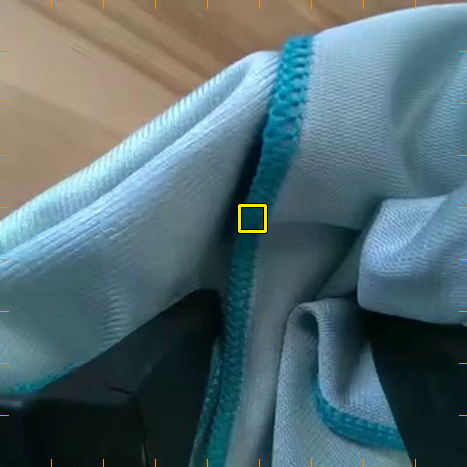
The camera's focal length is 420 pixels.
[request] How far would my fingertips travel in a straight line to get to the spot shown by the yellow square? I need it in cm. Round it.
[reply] 4 cm.
